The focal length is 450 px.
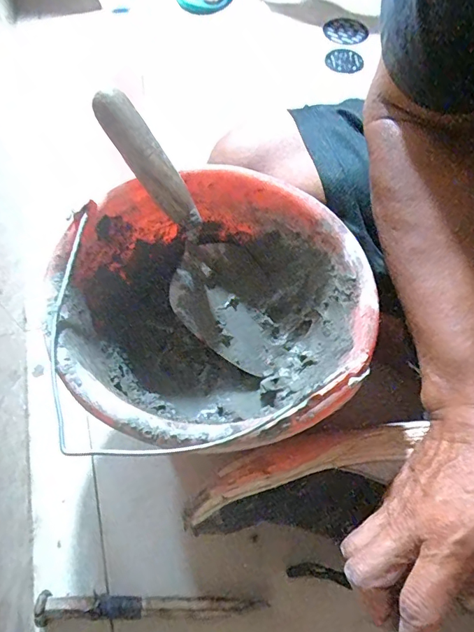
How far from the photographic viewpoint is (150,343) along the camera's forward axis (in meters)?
0.42

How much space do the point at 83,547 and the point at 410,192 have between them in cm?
39.5

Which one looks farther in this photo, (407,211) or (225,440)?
(407,211)

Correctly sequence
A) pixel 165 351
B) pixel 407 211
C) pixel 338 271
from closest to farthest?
pixel 407 211 < pixel 338 271 < pixel 165 351

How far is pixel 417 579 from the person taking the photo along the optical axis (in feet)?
0.86

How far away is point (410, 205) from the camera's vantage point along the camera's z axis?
33.6cm

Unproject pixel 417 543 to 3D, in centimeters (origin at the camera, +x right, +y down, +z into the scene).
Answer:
(10.9, 13.7, 27.4)

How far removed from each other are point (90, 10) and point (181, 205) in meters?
0.65

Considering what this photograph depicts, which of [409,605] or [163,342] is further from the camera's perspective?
[163,342]

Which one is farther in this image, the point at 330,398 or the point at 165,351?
the point at 165,351

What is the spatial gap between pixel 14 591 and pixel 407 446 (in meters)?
0.33

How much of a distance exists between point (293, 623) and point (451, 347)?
261 millimetres

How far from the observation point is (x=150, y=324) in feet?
1.40

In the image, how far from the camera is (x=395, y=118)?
1.097 ft

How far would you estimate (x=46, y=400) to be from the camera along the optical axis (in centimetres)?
46.0

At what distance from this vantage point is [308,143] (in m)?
0.41

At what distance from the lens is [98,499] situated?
0.41 m

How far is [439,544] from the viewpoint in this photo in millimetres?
260

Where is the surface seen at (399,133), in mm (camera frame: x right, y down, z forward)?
(120, -135, 336)

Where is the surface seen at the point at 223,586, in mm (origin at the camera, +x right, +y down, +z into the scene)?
(-12, 229, 385)

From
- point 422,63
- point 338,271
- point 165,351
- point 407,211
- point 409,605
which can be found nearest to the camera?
point 409,605

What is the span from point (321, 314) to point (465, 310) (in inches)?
4.80

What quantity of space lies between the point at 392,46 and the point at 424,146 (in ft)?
0.23
